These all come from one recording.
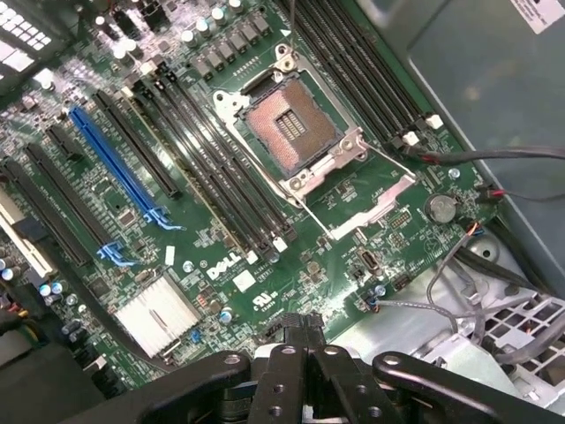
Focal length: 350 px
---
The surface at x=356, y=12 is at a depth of 25.0 centimetres.
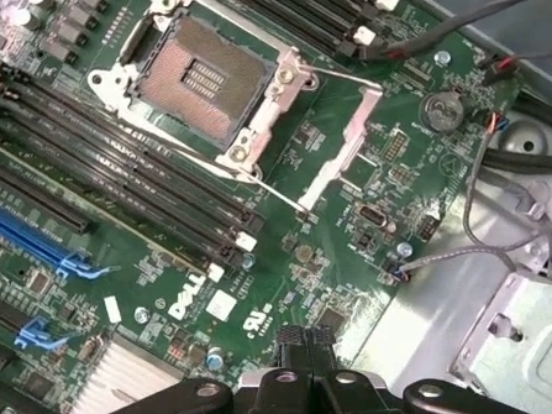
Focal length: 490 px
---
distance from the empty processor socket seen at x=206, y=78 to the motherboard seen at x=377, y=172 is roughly 10.1 centimetres
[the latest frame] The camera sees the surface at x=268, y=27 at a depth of 24.8 centimetres.
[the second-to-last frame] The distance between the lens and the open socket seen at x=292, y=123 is 25.1 centimetres.
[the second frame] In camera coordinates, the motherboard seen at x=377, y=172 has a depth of 25.3 centimetres.
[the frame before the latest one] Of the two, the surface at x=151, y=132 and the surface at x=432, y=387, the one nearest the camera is the surface at x=432, y=387.
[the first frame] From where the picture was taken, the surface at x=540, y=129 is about 18.5 centimetres away.
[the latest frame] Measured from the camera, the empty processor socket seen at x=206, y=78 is 24.8 centimetres away.
